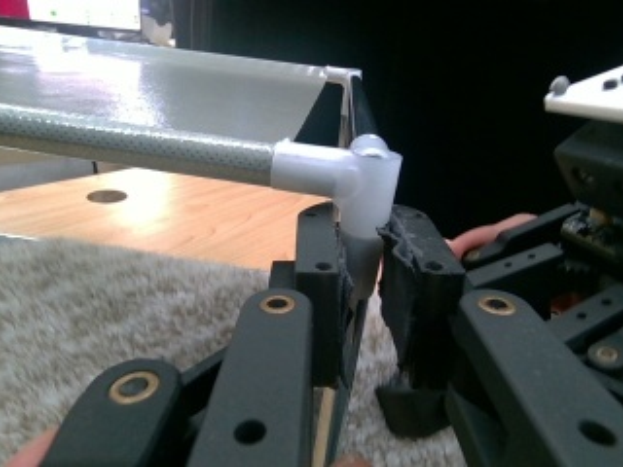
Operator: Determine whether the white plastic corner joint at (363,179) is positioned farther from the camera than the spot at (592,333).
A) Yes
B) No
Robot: B
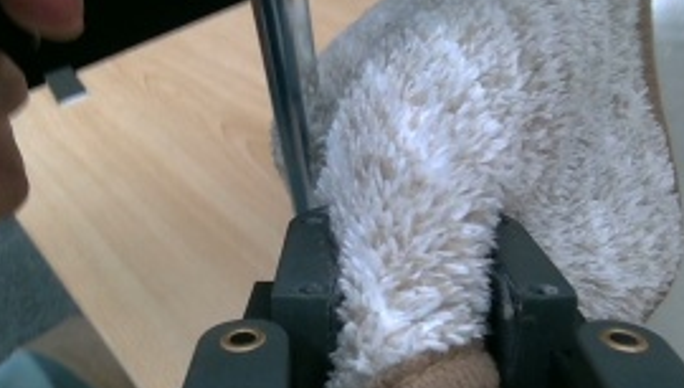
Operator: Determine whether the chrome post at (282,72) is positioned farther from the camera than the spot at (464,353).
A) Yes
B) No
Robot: A
